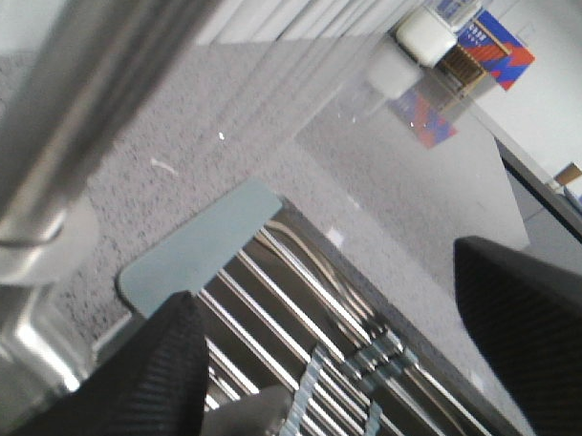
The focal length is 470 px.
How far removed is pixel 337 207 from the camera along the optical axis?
1.518ft

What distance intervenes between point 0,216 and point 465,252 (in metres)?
0.101

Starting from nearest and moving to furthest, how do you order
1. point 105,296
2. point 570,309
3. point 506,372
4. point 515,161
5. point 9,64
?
point 570,309 < point 506,372 < point 105,296 < point 9,64 < point 515,161

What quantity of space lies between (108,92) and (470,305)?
9.1 cm

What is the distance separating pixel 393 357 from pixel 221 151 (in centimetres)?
21.8

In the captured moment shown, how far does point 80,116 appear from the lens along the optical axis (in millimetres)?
86

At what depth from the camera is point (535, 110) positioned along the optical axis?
187.4 centimetres

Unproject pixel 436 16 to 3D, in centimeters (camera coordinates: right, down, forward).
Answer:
(45.1, -62.8, 145.9)

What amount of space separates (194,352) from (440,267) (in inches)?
18.87

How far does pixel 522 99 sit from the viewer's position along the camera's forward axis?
6.153 feet

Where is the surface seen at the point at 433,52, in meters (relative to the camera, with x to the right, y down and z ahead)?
(0.453, -0.527, 1.496)

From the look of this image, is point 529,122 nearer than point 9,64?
No

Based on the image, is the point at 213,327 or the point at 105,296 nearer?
the point at 105,296

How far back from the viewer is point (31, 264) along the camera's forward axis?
101 millimetres

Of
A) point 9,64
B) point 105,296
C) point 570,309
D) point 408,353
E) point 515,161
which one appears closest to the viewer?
point 570,309

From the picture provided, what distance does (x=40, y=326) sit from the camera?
11.2 cm

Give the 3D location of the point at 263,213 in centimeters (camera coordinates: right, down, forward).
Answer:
(-2.1, -0.4, 36.0)

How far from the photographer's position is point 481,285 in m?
0.107

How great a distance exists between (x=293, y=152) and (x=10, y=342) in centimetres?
38.0

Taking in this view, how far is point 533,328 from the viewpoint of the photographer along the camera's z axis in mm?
91

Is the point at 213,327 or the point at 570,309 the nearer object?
the point at 570,309

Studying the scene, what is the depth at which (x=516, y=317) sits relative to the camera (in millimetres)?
95
